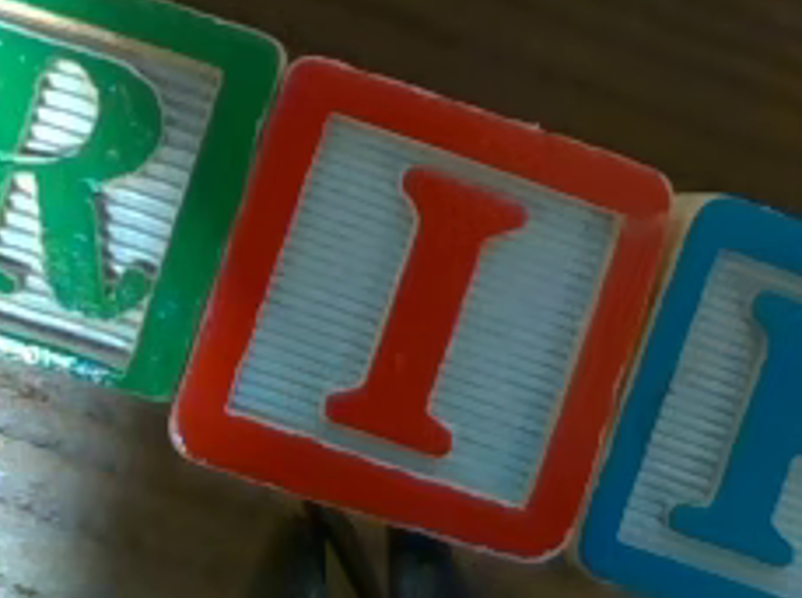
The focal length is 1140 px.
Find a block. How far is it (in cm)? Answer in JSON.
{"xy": [429, 305], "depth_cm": 8.1}
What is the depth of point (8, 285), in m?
0.080
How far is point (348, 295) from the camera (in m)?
0.081
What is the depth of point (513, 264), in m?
0.082
